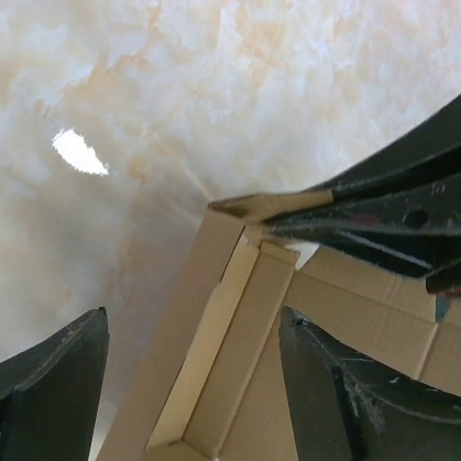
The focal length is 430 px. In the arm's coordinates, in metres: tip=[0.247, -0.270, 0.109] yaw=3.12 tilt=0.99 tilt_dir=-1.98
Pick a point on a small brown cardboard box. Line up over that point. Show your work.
Small brown cardboard box: at (204, 402)
Going straight down, the gripper lands at: (104, 302)
Error right in the image: about 0.061 m
Error up in the image: about -0.063 m
Image right, in the arm's axes = (cos(yaw), sin(yaw)) = (cos(3.12), sin(3.12)) = (-1.000, 0.022)
Image up, in the arm's axes = (-sin(yaw), cos(yaw)) = (-0.022, -1.000)
Move = error right * image right + error up * image up = 0.061 * (-1.000, 0.022) + (-0.063) * (-0.022, -1.000) = (-0.060, 0.064) m
New position = tip + move = (0.247, -0.270) + (-0.060, 0.064) = (0.187, -0.206) m
Distance to move = sqrt((-0.060)^2 + 0.064^2) = 0.088 m
Lined up already (within 0.02 m)? 0.088 >= 0.02, so no
